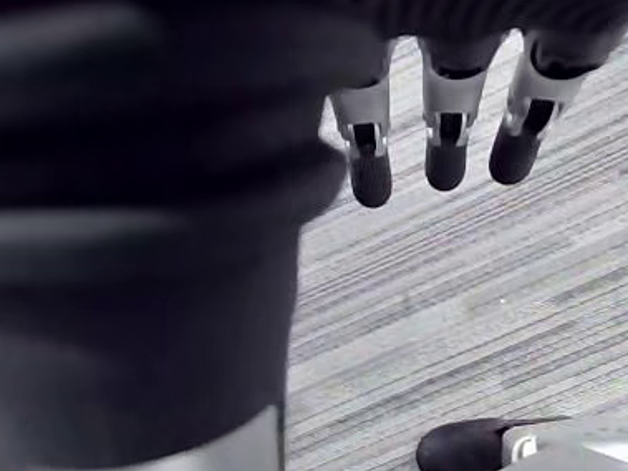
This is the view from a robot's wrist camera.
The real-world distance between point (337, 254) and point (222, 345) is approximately 26 inches.
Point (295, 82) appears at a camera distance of 2 inches.
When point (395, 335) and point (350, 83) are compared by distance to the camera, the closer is point (350, 83).
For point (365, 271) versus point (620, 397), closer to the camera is point (620, 397).
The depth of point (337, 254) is 29 inches.
